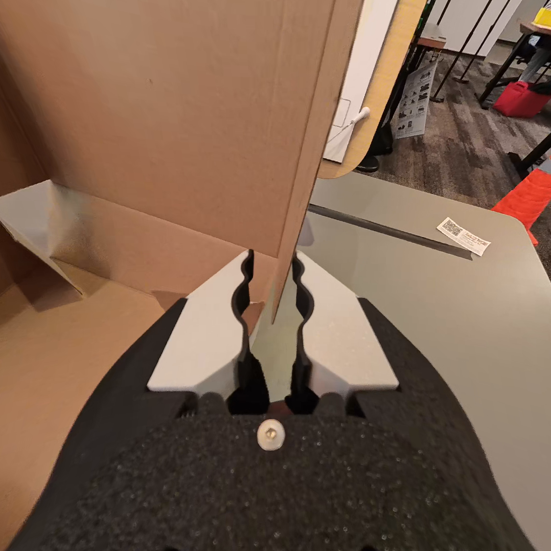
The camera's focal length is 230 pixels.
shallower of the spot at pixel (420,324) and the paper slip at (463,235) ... the spot at pixel (420,324)
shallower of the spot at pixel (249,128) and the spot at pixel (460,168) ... the spot at pixel (249,128)
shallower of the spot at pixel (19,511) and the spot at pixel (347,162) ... the spot at pixel (19,511)
